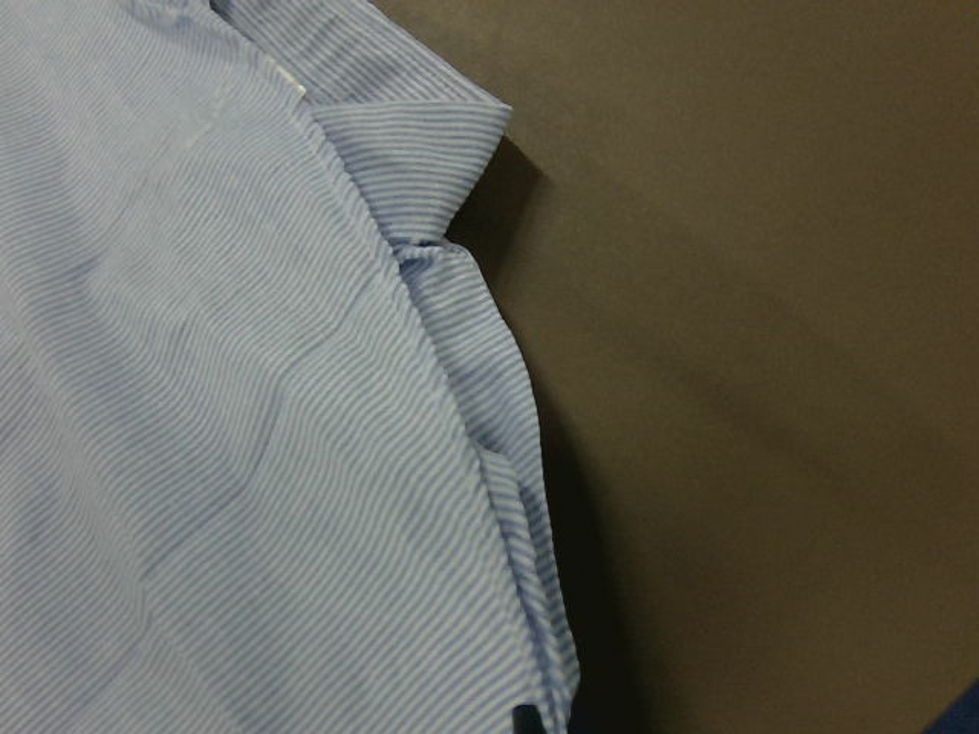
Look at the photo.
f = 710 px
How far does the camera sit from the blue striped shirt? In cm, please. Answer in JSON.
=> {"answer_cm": 22.1}
